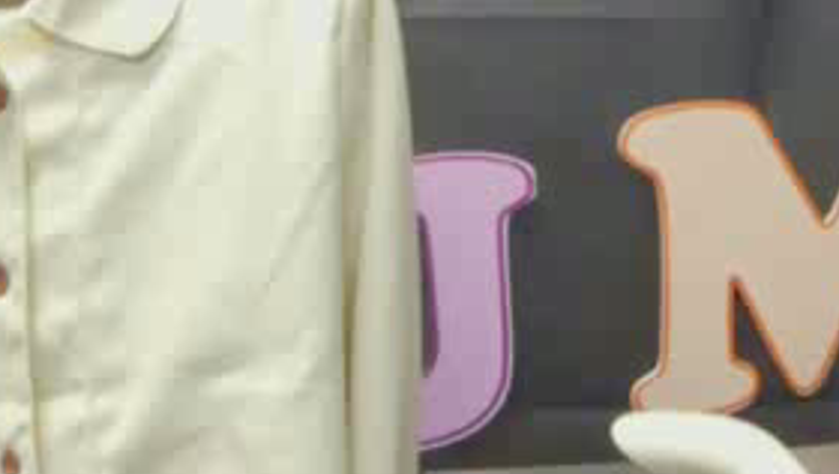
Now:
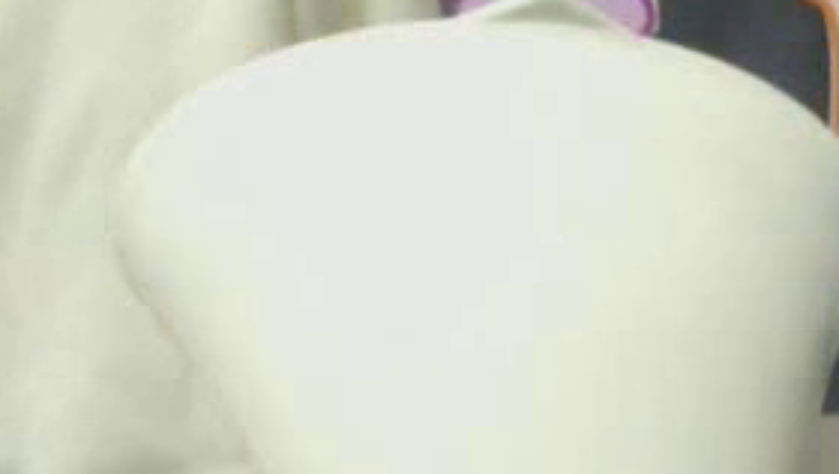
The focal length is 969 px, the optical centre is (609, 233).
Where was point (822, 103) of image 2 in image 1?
[655, 249]
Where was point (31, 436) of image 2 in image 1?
[147, 340]
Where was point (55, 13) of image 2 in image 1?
[212, 88]
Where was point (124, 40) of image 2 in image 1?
[252, 106]
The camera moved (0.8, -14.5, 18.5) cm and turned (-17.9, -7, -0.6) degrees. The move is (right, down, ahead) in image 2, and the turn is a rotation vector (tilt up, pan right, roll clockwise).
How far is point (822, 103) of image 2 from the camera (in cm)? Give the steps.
Same point in image 1: (655, 249)
Lens distortion: too large to triangulate
Depth by eye ≈ 58.3 cm
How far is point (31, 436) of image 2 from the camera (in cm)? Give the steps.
Same point in image 1: (147, 340)
Lens distortion: too large to triangulate
Depth by eye ≈ 24.0 cm
